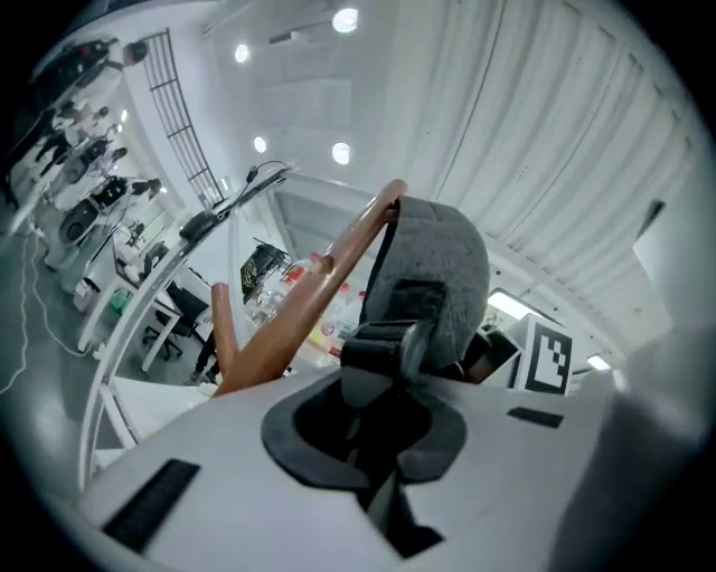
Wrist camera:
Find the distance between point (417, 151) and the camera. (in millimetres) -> 986 millimetres.
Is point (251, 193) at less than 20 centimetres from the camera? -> Nope.
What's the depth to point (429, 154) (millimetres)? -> 974 millimetres.
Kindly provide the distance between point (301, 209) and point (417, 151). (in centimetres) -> 101.9 centimetres.
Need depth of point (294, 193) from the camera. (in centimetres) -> 51.8 centimetres.
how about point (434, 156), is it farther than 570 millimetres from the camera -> Yep.
